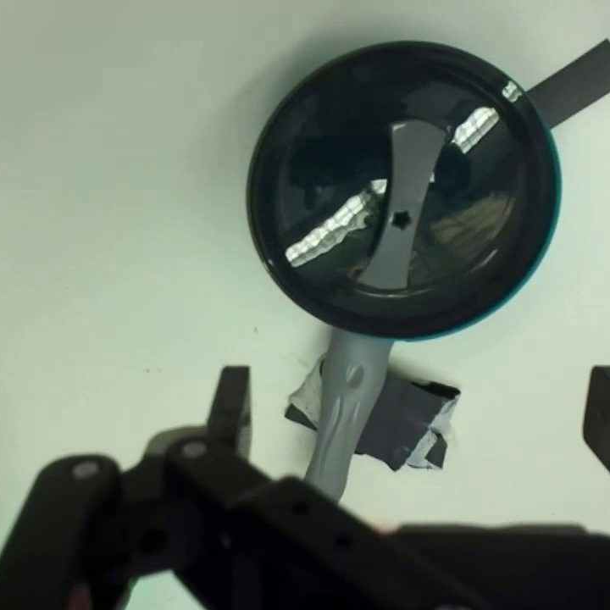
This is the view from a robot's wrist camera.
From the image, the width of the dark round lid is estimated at 11.3 centimeters.
